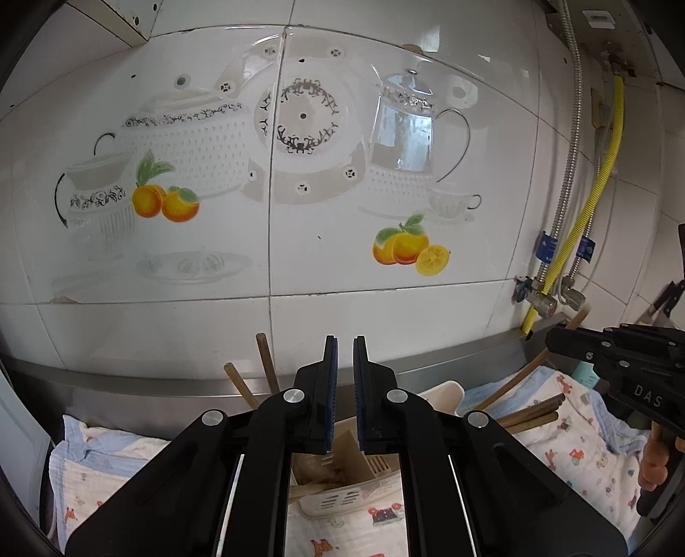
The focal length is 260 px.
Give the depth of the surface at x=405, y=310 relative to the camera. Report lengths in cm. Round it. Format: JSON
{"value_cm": 31}
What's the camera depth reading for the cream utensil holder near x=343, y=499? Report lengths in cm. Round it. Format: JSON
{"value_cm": 19}
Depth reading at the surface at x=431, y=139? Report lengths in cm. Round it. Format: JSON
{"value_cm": 22}
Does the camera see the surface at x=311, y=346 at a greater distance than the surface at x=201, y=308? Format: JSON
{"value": true}
